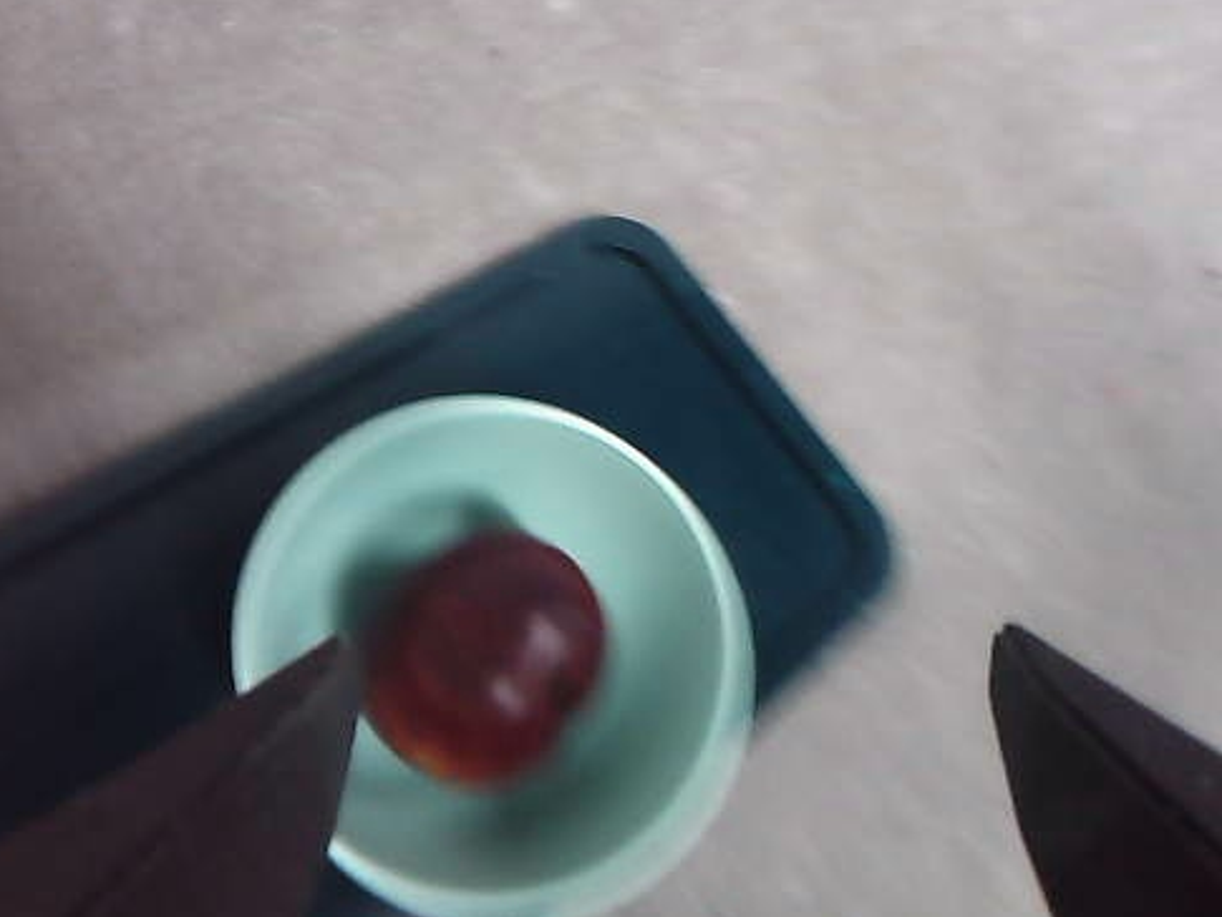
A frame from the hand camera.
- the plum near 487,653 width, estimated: 2.3 inches.
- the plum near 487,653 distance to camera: 11.3 inches.
